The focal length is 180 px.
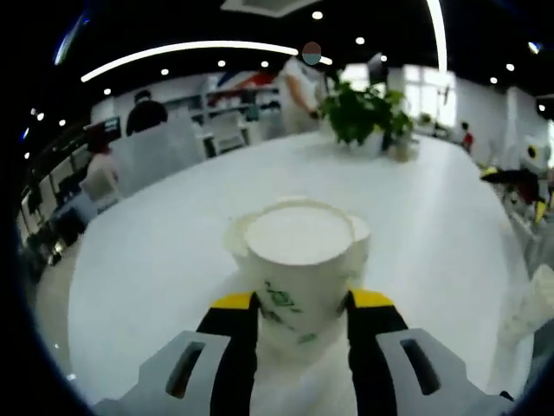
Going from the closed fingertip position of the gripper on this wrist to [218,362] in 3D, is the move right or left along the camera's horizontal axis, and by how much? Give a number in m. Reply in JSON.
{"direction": "left", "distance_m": 0.025}

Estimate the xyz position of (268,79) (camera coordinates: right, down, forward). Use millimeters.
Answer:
(-858, -4274, 4743)

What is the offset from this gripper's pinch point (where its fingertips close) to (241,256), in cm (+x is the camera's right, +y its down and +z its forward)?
(-4.6, -1.1, 3.5)

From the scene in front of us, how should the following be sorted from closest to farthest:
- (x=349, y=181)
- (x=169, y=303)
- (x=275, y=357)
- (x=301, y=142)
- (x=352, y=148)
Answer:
(x=275, y=357) < (x=169, y=303) < (x=349, y=181) < (x=352, y=148) < (x=301, y=142)

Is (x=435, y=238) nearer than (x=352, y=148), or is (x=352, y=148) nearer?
(x=435, y=238)

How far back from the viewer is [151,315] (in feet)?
0.532

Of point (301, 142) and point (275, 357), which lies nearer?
point (275, 357)

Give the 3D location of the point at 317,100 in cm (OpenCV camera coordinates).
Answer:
(17.8, -92.4, 130.5)

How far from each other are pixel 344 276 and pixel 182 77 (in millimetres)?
5472

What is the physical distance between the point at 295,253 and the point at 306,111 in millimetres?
1471

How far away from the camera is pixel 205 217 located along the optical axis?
36.5cm

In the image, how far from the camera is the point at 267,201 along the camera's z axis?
0.400 m

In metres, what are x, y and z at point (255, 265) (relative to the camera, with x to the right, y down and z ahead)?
(-0.018, 0.023, 0.079)

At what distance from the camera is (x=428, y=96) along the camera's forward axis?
3.291 meters

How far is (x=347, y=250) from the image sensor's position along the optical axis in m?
0.076

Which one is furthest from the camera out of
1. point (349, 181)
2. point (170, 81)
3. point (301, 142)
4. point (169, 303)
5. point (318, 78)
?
point (170, 81)

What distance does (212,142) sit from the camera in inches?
92.01

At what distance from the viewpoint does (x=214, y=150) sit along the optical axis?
2.435m

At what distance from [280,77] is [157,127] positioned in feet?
19.367

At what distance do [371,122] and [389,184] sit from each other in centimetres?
27.0

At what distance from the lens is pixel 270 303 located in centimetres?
8.5

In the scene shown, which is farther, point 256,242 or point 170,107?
point 170,107

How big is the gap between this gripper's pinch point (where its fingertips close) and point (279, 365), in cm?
9.4

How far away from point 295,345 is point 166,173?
884mm

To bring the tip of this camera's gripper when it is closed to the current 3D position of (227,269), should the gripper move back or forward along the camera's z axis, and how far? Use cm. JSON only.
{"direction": "forward", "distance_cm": 11.6}

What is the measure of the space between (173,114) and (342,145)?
4605 millimetres

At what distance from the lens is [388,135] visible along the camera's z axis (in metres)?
0.632
